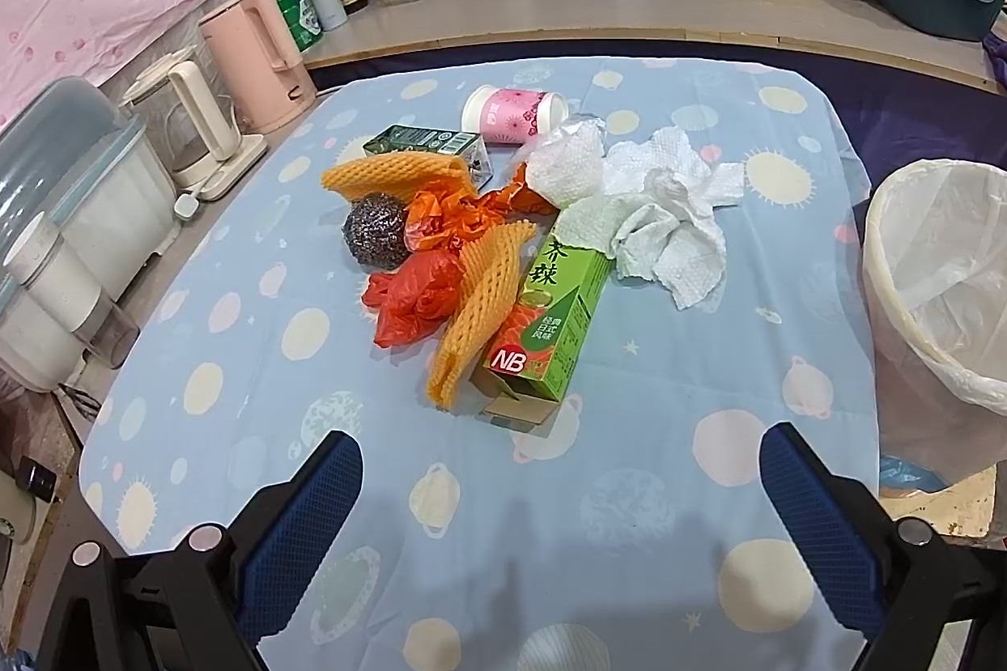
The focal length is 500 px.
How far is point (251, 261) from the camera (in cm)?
44.0
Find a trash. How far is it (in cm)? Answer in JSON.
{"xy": [507, 230], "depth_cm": 32.6}
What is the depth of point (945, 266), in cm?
39.0
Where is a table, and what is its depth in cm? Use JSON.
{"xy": [758, 327], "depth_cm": 30.4}
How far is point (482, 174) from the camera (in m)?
0.431
